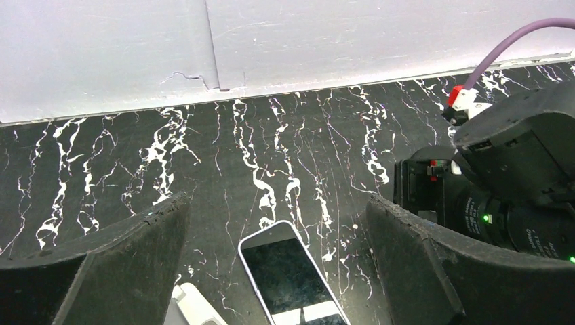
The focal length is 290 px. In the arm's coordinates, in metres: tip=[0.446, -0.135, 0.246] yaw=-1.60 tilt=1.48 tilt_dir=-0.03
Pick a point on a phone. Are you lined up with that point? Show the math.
Phone: at (294, 294)
Spot straight below the gripper: (271, 290)
Gap right in the picture ≈ 0.026 m
Gap up in the picture ≈ -0.004 m
Picture right, in the arm's axes = (cos(yaw), sin(yaw)) = (cos(-1.60), sin(-1.60)) = (-0.029, -1.000)
Picture up, in the arm's axes = (-sin(yaw), cos(yaw)) = (1.000, -0.029)
Move = gap right * picture right + gap up * picture up = 0.026 * (-0.029, -1.000) + (-0.004) * (1.000, -0.029) = (-0.005, -0.026) m
Goal = tip + move = (0.446, -0.135) + (-0.005, -0.026) = (0.441, -0.161) m
Length of the move = sqrt((-0.005)^2 + (-0.026)^2) = 0.026 m
Lined up (within 0.02 m)? 0.026 >= 0.02, so no
